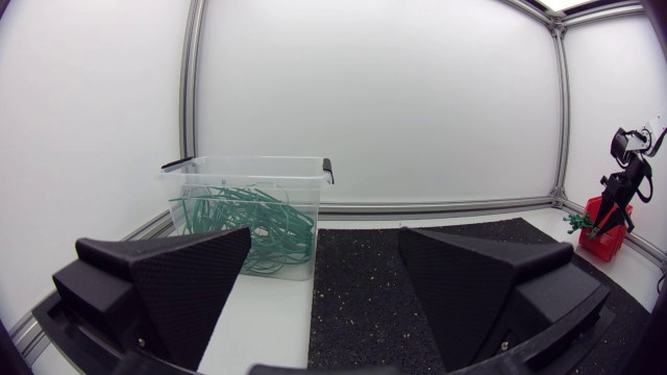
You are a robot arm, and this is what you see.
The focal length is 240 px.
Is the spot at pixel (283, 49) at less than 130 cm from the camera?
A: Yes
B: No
A

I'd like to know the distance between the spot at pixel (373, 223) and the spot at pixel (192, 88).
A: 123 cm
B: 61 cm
B

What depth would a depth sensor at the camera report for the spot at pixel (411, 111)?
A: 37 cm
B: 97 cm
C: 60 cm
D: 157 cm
C

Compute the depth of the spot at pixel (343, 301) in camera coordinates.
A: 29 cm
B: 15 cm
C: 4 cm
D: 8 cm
A

